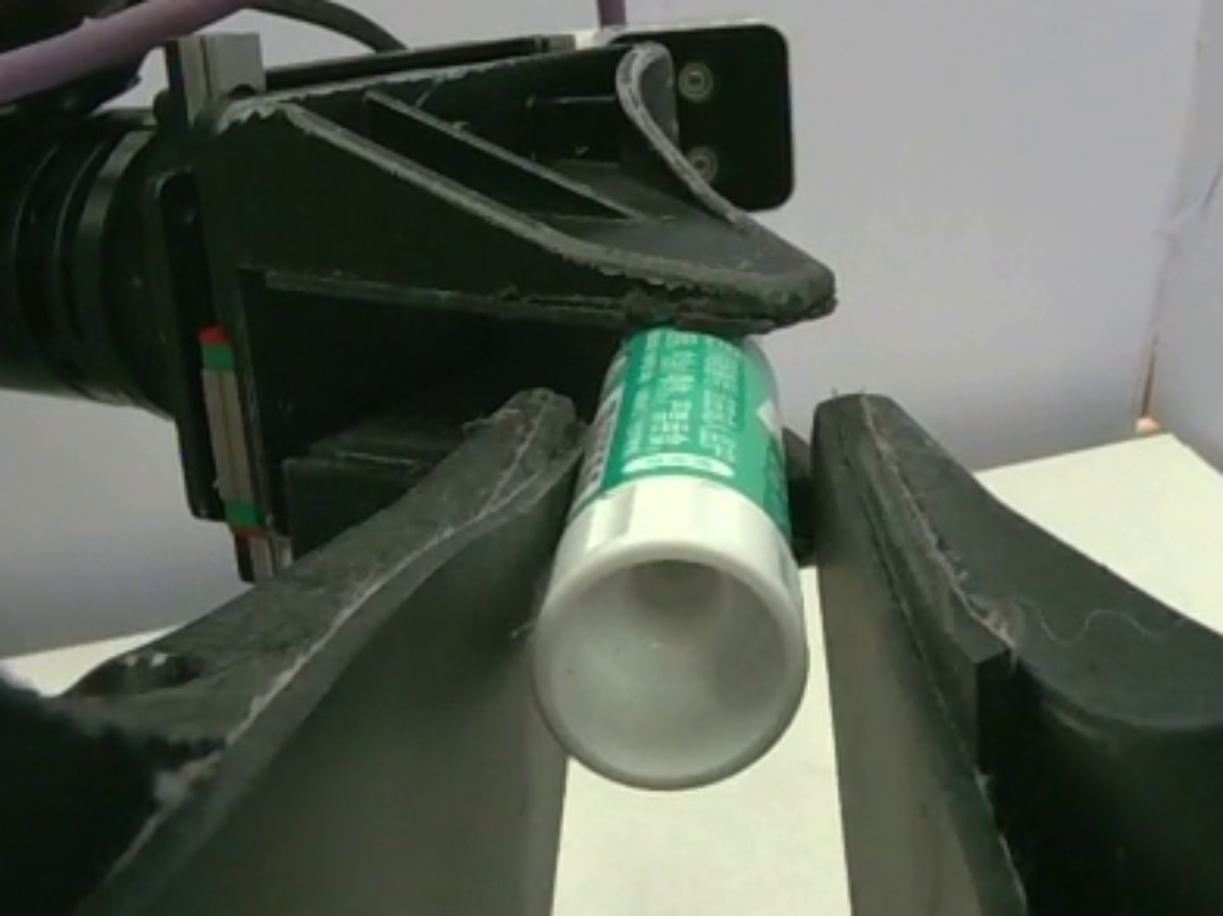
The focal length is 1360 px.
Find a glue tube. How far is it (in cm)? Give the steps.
Location: (667, 651)
Endpoints: (555, 559), (792, 559)
Span in pixels = 792 - 555 = 237 px
Physical span ≈ 1.7 cm
Distance from the camera = focal length · physical span / span in pixels = 1360 · 1.7 / 237 = 9.8 cm
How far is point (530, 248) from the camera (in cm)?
15.5
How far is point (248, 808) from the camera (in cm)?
4.8
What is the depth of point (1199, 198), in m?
0.800
